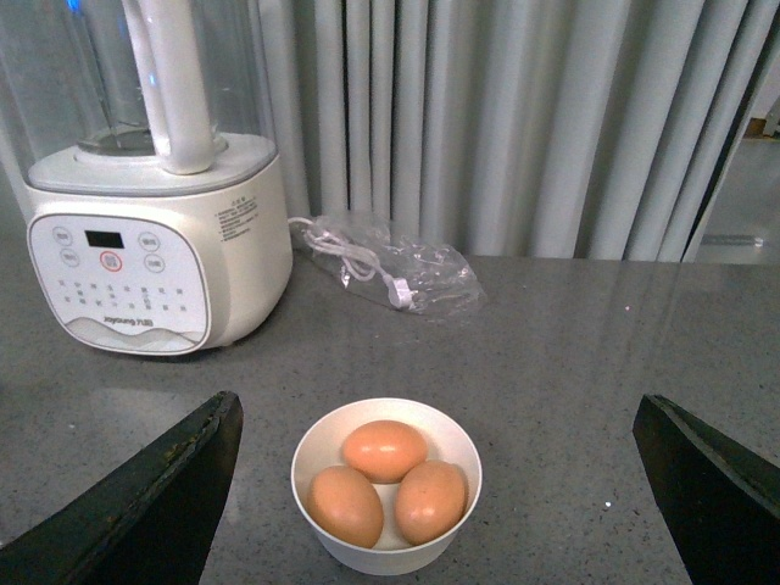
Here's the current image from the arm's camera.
Compute the distance along the gripper's forward axis from the finger tips to the bowl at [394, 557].

3.1 inches

